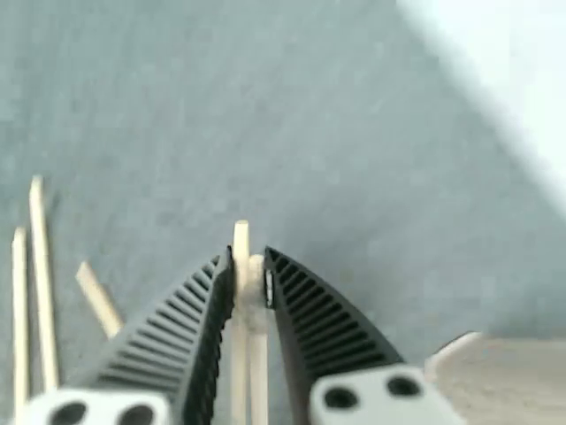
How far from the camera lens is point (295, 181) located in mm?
298

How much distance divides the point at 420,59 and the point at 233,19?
0.17 meters

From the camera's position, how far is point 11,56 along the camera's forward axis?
0.844 feet

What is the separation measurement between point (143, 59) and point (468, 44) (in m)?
0.28

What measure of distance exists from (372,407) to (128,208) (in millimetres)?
224

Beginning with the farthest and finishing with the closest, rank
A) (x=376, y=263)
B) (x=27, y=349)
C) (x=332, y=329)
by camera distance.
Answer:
(x=376, y=263) → (x=27, y=349) → (x=332, y=329)

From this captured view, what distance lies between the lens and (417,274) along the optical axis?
0.31 meters

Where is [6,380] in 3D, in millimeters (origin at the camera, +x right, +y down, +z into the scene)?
(-152, 92, 220)

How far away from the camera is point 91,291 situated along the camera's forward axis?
24.2 cm

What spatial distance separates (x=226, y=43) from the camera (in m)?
0.30

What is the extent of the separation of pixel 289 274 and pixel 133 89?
217 millimetres

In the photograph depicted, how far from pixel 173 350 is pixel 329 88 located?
0.28 metres

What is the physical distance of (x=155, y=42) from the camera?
0.950ft

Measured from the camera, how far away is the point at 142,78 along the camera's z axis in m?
0.28

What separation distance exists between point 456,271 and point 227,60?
0.796ft

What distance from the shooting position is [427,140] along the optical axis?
1.115 ft

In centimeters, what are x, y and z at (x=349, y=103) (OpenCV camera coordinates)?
(5.6, -9.1, 32.7)

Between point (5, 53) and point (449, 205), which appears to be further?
point (449, 205)

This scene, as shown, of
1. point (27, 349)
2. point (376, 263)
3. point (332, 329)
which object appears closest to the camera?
point (332, 329)

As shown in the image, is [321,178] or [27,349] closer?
[27,349]

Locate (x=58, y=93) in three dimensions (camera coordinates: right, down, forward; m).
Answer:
(-0.146, -0.079, 0.262)

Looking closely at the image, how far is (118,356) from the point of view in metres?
0.09
